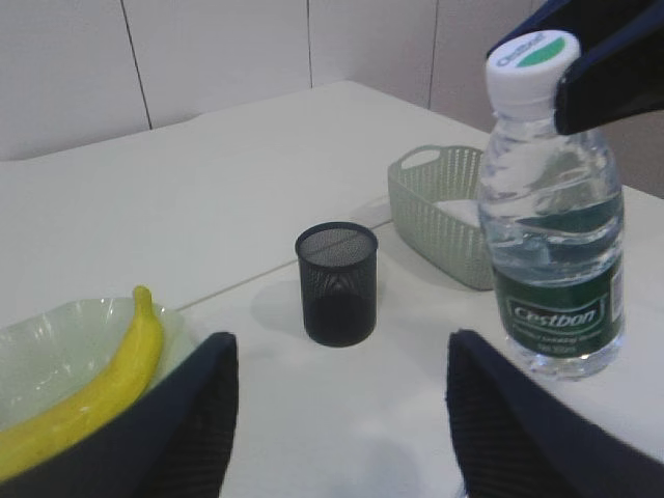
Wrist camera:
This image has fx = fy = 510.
**Would a gripper entering from the right border of the photo reach the banana sooner than one entering from the left border?**
no

**Is the banana more or less of a hazard to an arm working on the right side of the view than to one on the left?**
less

